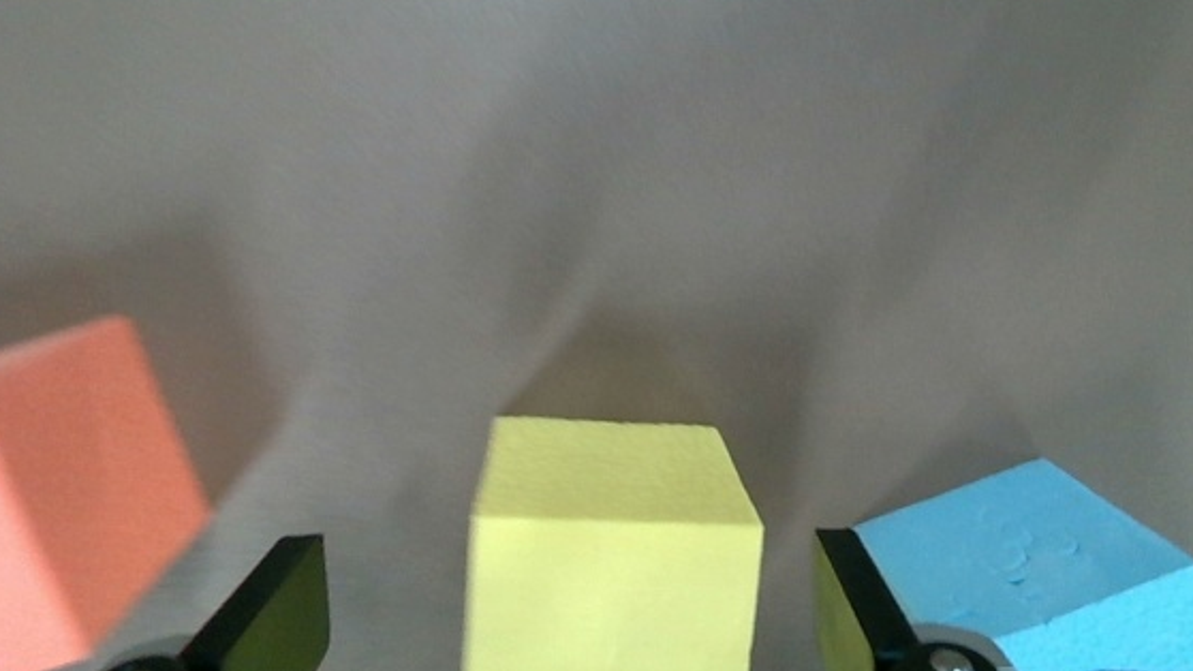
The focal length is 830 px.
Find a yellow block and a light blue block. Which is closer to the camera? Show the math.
Yellow block: at (616, 531), depth ~ 15.9 cm
Light blue block: at (1020, 560), depth ~ 20.0 cm
Depths: 15.9 < 20.0
Closer to the camera: yellow block
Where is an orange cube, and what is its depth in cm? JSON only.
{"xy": [71, 498], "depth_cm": 17.5}
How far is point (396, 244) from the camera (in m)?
0.212
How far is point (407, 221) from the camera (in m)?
0.212
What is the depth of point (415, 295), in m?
0.215
